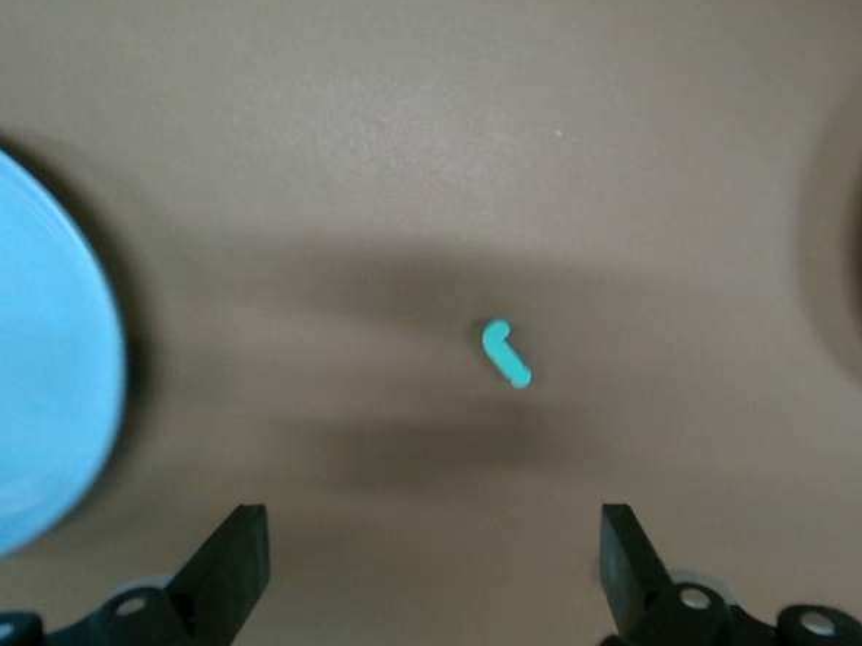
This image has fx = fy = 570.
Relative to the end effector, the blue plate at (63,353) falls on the left.
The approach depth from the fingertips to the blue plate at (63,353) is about 0.08 m.
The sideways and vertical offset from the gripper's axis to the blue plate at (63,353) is 0.17 m left and 0.03 m up.
